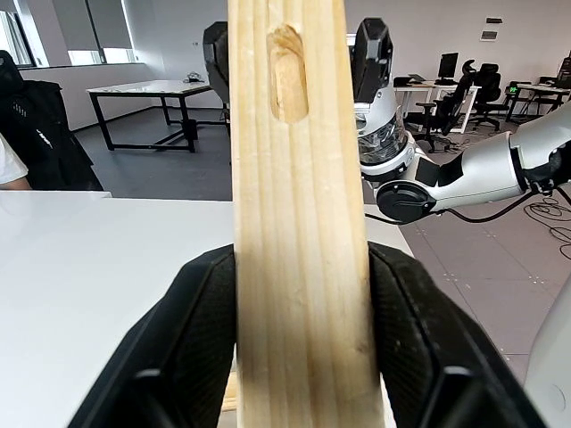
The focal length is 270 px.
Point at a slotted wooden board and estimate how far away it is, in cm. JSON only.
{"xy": [308, 374], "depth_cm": 7.5}
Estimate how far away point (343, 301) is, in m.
0.076
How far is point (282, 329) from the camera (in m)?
0.077
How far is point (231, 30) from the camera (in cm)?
9.1
